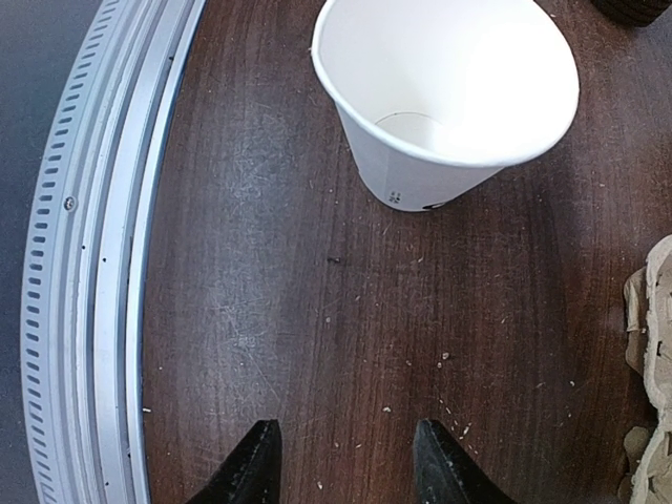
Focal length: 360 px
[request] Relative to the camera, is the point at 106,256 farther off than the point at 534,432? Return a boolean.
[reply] True
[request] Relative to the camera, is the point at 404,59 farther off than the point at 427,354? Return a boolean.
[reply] False
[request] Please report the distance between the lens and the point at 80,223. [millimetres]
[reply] Around 208 millimetres.
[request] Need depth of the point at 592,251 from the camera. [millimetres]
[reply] Around 190 millimetres.
